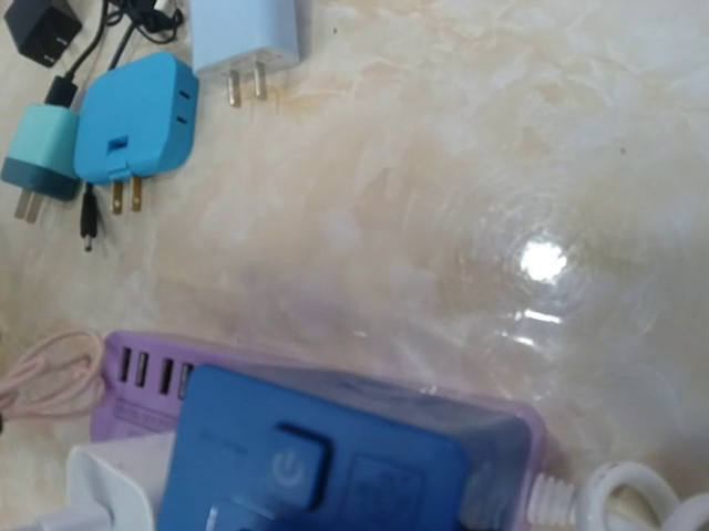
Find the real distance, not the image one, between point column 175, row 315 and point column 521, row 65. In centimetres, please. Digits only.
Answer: 16.6
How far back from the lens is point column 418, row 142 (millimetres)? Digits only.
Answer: 195
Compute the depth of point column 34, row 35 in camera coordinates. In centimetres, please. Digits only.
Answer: 28.9
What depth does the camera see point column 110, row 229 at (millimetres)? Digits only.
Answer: 259
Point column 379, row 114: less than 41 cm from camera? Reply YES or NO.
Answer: YES
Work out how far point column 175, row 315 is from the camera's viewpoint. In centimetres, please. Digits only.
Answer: 23.0
